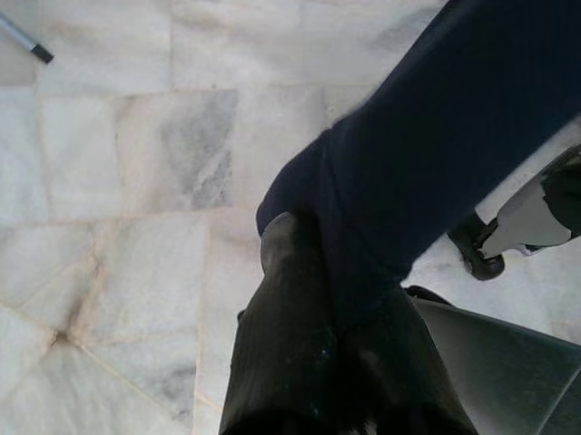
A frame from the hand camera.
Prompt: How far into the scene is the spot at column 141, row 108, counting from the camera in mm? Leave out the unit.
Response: 733

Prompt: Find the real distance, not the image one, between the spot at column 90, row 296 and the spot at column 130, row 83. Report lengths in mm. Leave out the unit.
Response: 434

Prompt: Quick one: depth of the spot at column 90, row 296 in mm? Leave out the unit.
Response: 687

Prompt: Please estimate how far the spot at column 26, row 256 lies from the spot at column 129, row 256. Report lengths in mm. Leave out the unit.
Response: 196

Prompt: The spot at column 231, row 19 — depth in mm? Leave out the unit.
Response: 768

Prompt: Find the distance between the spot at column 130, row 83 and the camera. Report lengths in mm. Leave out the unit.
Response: 740

